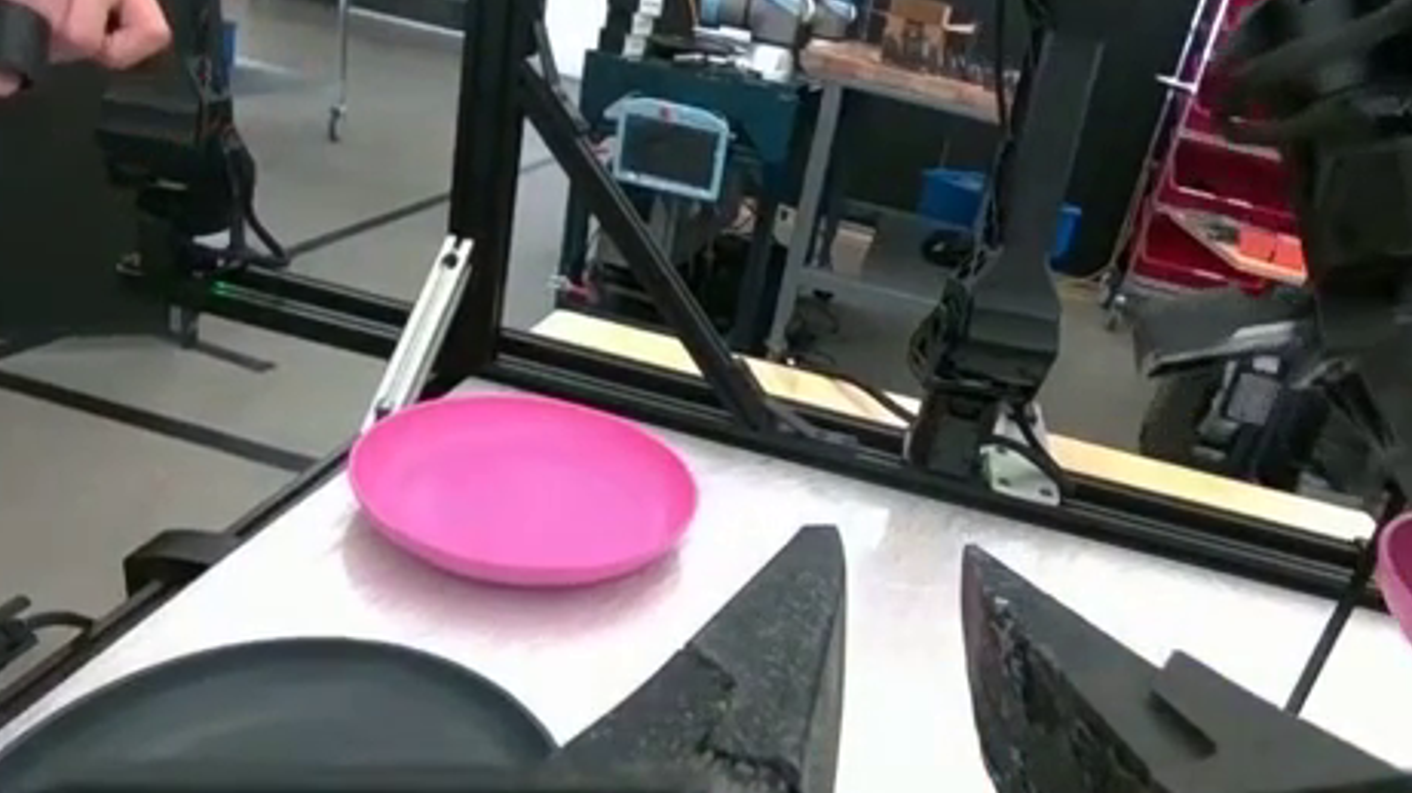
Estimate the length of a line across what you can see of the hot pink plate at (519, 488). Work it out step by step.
Real span ≈ 18.8 cm
Edges: (350, 466), (692, 515)
Span in the image = √((692 - 350)² + (515 - 466)²) = 345 px
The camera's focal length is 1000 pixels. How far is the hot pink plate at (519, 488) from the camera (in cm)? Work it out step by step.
Distance from the camera = focal length · real span / span in the image = 1000 · 18.8 / 345 = 54.5 cm
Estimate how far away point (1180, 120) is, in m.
3.74
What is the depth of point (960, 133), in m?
3.58
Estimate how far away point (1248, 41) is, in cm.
36.8
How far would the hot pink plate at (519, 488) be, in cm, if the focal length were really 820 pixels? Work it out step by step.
Distance from the camera = focal length · real span / span in the image = 820 · 18.8 / 345 = 44.7 cm
